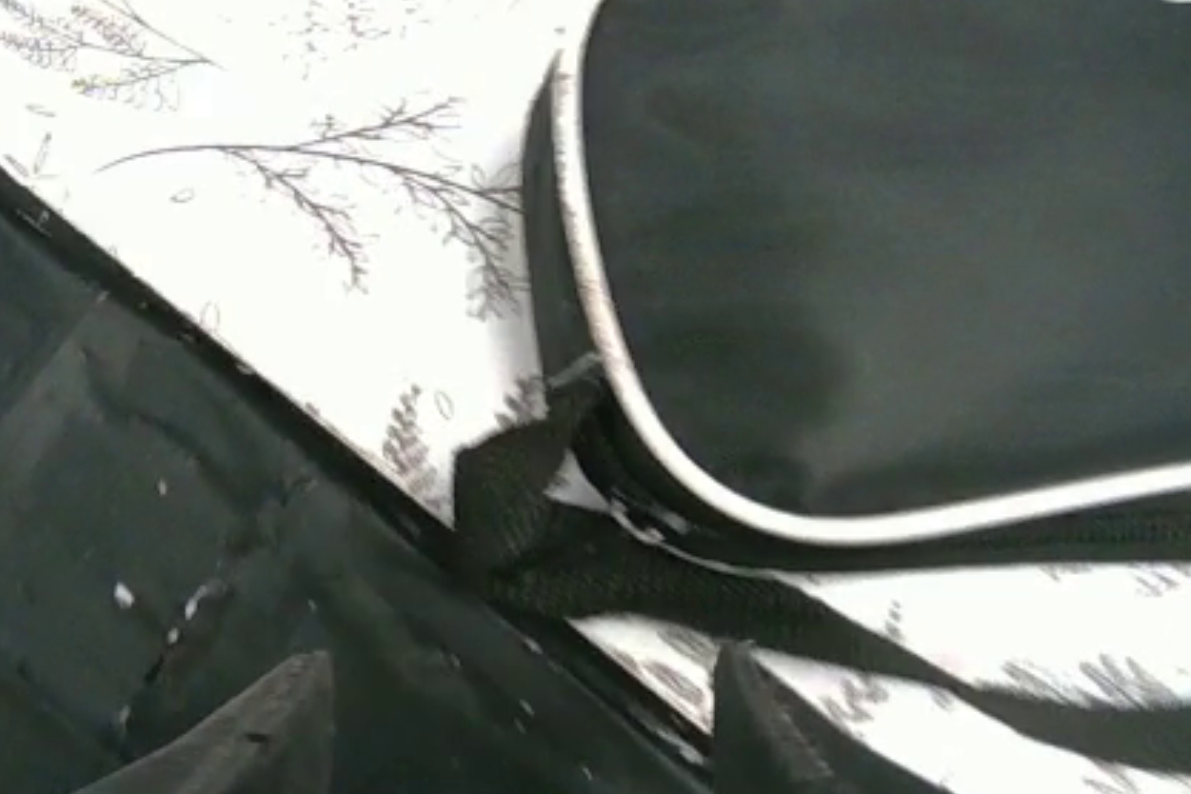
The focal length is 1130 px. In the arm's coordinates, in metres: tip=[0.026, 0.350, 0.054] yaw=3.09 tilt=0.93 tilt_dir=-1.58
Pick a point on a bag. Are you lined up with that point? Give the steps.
Bag: at (966, 235)
Where the gripper would land if it went straight down: (539, 666)
Error right in the picture ≈ 0.062 m
Error up in the picture ≈ 0.062 m
Picture right, in the arm's axes = (cos(yaw), sin(yaw)) = (cos(3.09), sin(3.09)) = (-0.999, 0.052)
Picture up, in the arm's axes = (-sin(yaw), cos(yaw)) = (-0.052, -0.999)
Move = error right × picture right + error up × picture up = 0.062 × (-0.999, 0.052) + 0.062 × (-0.052, -0.999) = (-0.065, -0.059) m
Goal = tip + move = (0.026, 0.350) + (-0.065, -0.059) = (-0.039, 0.291) m
Length of the move = √((-0.065)² + (-0.059)²) = 0.088 m
Lined up (within 0.02 m)? 0.088 ≥ 0.02, so no
